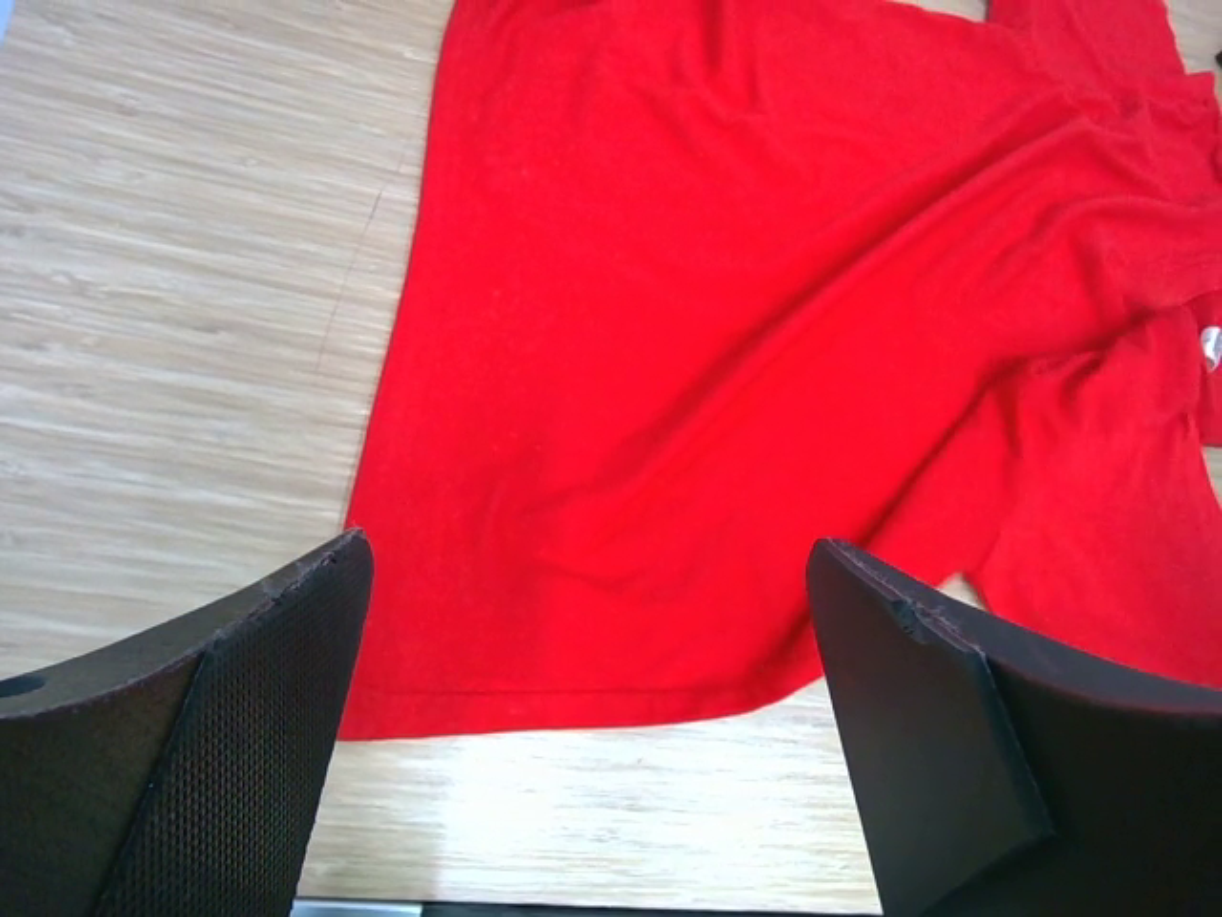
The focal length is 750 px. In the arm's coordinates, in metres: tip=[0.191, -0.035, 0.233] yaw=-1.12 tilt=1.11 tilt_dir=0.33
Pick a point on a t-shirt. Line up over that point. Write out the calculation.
T-shirt: pixel (774, 276)
Spot straight below the gripper: (489, 597)
Offset right in the image ~ 0.156 m
Offset up in the image ~ 0.184 m
Image right, in the arm's axes = (cos(yaw), sin(yaw)) = (cos(-1.12), sin(-1.12)) = (0.436, -0.900)
Image up, in the arm's axes = (-sin(yaw), cos(yaw)) = (0.900, 0.436)
Move = offset right * image right + offset up * image up = 0.156 * (0.436, -0.900) + 0.184 * (0.900, 0.436) = (0.234, -0.060) m
New position = tip + move = (0.191, -0.035) + (0.234, -0.060) = (0.425, -0.095) m
Distance to move = sqrt(0.234**2 + (-0.060)**2) = 0.242 m
Lined up to begin with (within 0.02 m)? 0.242 >= 0.02, so no
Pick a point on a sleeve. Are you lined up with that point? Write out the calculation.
Sleeve: pixel (1072, 501)
Spot straight below the gripper: (489, 597)
Offset right in the image ~ 0.352 m
Offset up in the image ~ 0.062 m
Image right, in the arm's axes = (cos(yaw), sin(yaw)) = (cos(-1.12), sin(-1.12)) = (0.436, -0.900)
Image up, in the arm's axes = (-sin(yaw), cos(yaw)) = (0.900, 0.436)
Move = offset right * image right + offset up * image up = 0.352 * (0.436, -0.900) + 0.062 * (0.900, 0.436) = (0.209, -0.290) m
New position = tip + move = (0.191, -0.035) + (0.209, -0.290) = (0.400, -0.325) m
Distance to move = sqrt(0.209**2 + (-0.290)**2) = 0.357 m
Lined up (within 0.02 m)? 0.357 >= 0.02, so no
